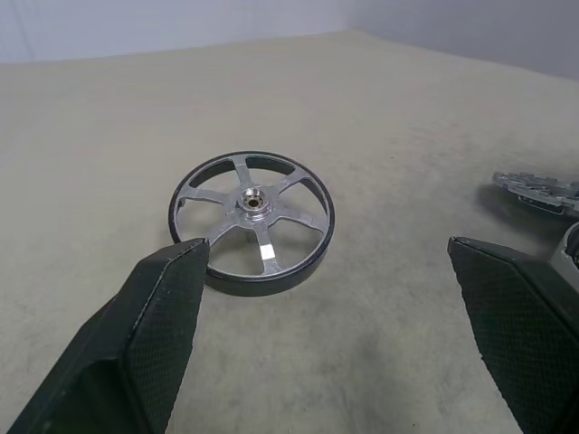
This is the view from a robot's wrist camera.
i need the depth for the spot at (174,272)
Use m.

Around 0.08 m.

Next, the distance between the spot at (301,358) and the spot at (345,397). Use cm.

It comes to 2 cm.

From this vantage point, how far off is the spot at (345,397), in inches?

5 in.

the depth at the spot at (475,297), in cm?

I'd say 9 cm.

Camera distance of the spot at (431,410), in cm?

The depth is 13 cm.

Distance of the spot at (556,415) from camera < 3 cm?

no

